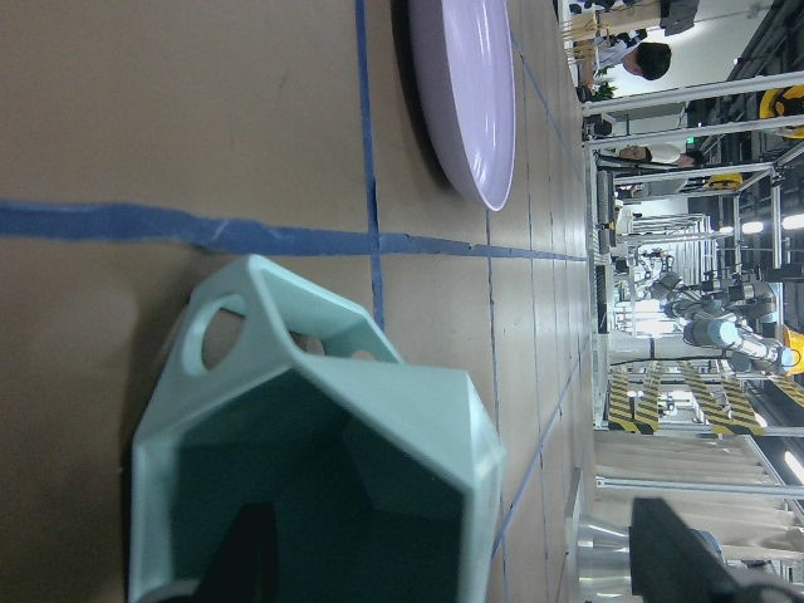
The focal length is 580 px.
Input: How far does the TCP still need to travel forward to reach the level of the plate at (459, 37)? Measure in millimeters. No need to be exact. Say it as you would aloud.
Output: Two hundred eighty millimetres
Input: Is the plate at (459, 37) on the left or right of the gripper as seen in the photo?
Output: Right
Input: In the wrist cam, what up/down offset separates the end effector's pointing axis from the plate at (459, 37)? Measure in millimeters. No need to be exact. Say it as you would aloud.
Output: Up: two hundred seventeen millimetres
